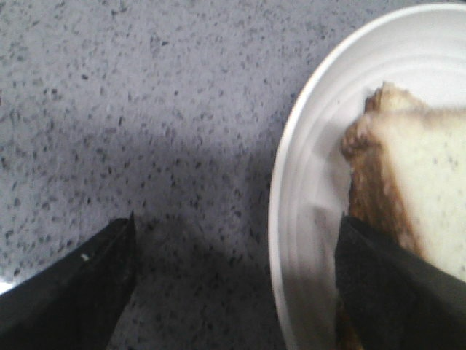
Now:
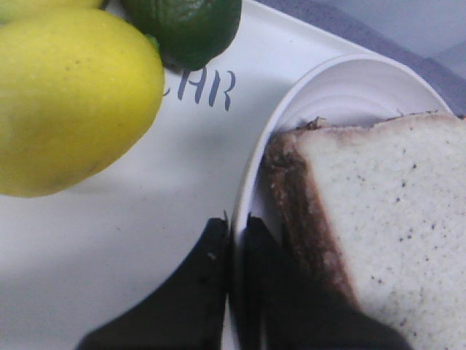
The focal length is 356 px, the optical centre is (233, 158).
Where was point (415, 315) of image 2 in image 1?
out of view
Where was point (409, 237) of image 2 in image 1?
out of view
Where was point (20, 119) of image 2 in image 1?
out of view
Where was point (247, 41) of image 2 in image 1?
out of view
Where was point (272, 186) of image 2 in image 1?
moved
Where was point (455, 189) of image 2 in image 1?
out of view
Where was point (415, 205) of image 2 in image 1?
out of view
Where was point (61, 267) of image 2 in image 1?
out of view
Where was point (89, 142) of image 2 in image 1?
out of view
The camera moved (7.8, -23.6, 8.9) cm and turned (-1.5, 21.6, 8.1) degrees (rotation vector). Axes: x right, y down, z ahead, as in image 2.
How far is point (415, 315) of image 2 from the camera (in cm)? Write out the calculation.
Same point in image 1: out of view, so can't triangulate
Depth by eye ≈ 12.1 cm
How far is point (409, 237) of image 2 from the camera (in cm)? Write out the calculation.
Same point in image 1: out of view, so can't triangulate
Depth by eye ≈ 12.8 cm
